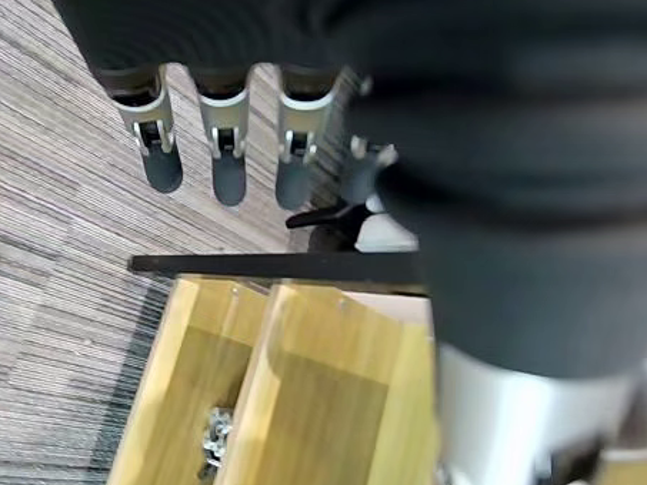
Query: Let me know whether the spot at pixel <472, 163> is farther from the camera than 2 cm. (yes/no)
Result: Yes
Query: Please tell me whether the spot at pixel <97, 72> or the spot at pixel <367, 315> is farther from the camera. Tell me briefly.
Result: Farther: the spot at pixel <367, 315>
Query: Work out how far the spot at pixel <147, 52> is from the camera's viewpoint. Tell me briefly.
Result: The spot at pixel <147, 52> sits about 7.9 cm away.
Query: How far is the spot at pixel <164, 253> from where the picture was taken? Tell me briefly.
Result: 61.5 cm or so.
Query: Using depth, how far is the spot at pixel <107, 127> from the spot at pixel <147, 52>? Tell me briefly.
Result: approx 55.7 cm
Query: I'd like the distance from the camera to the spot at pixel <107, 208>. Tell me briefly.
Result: Depth: 56.1 cm.
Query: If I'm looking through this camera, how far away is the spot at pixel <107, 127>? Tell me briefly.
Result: Close to 56.5 cm.
